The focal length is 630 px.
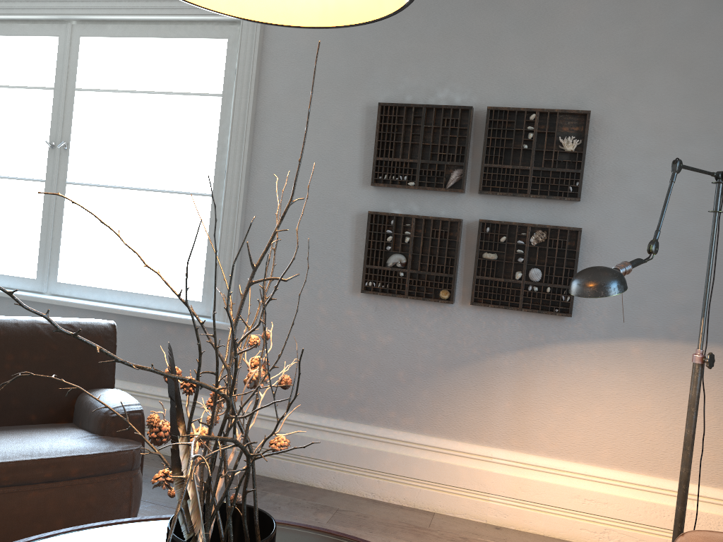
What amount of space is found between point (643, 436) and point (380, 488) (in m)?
1.27

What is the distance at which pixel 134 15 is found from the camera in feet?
11.7

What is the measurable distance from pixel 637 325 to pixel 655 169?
717mm

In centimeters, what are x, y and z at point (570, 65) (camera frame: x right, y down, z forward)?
(99, -95, 295)

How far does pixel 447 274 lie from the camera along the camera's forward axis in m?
3.04

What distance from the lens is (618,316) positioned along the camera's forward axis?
9.49ft

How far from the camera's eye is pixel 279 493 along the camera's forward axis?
3096mm

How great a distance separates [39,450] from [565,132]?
253 cm

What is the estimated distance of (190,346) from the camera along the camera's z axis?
3473 mm

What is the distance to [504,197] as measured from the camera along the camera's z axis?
3031mm

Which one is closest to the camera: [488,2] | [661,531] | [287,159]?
[661,531]

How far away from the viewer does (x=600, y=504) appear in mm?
2867

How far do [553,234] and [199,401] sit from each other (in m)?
2.06

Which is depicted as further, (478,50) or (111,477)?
(478,50)

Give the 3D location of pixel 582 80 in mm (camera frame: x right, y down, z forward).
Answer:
(1039, -877, 2939)

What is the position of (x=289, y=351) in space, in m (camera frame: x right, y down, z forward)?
(-0.38, 0.45, 3.32)

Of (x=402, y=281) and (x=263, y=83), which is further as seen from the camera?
(x=263, y=83)

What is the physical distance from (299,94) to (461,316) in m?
1.44

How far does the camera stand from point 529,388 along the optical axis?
299cm

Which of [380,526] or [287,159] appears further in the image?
[287,159]

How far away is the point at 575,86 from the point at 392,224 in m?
1.08

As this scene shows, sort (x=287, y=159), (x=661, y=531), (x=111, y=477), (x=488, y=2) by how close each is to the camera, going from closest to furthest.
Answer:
(x=111, y=477)
(x=661, y=531)
(x=488, y=2)
(x=287, y=159)

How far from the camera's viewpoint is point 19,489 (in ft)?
6.61
